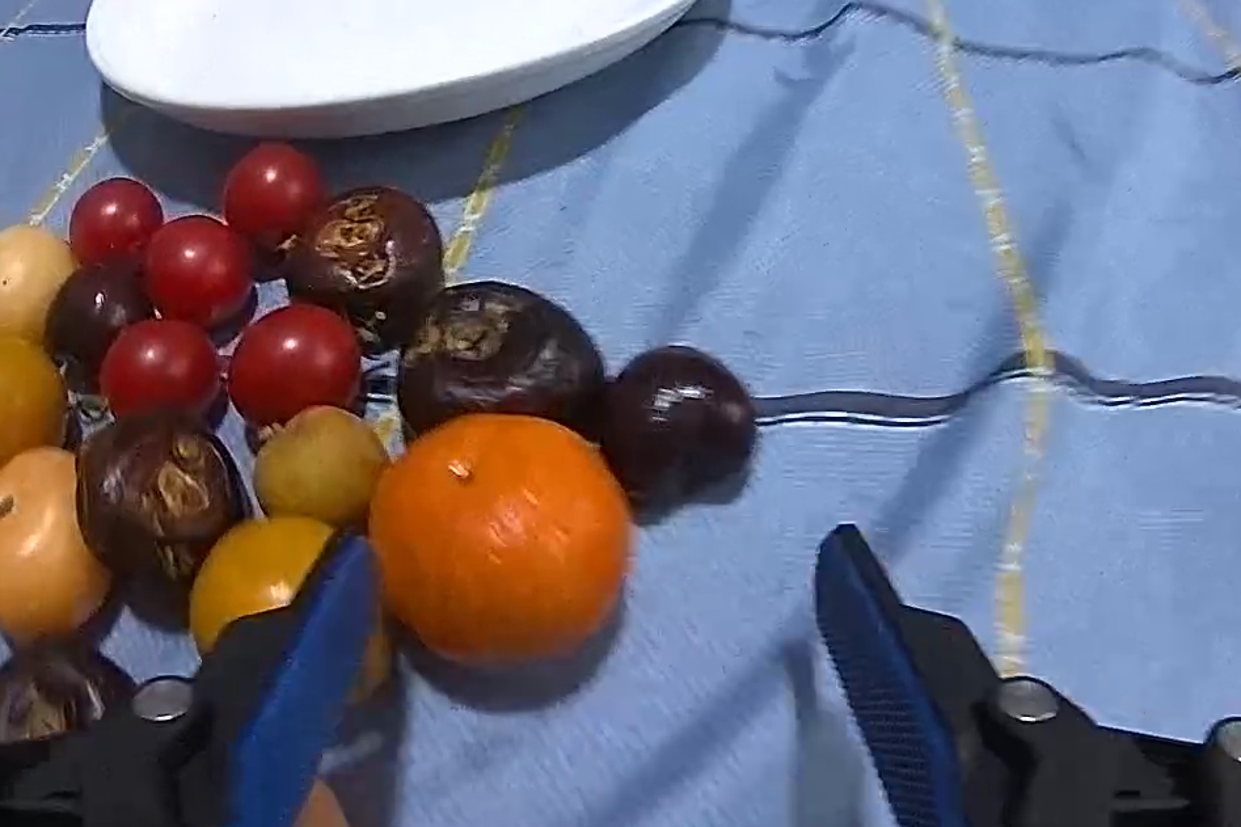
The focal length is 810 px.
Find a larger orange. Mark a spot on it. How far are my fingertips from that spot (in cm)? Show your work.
Where the fingertips would meet: at (607, 557), depth ~ 12.9 cm
Larger orange: at (501, 536), depth ~ 12.6 cm
Ahead = object depth - fingertip depth = 12.6 - 12.9 = -0.3 cm
Right of the fingertips ~ -1.7 cm
Down from the fingertips ~ -0.4 cm
Total distance = sqrt(ahead**2 + right**2 + down**2) = sqrt((-0.3)**2 + (-1.7)**2 + (-0.4)**2) = 1.8 cm
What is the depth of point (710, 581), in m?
0.158
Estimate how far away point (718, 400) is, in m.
0.159
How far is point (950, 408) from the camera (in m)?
0.179
